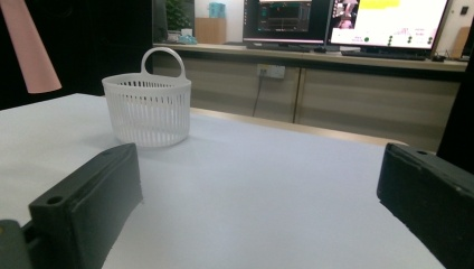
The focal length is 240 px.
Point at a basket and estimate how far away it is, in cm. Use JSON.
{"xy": [149, 98], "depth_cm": 33.4}
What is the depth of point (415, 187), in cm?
7.4
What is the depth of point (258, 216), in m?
0.241
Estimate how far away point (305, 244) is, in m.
0.211
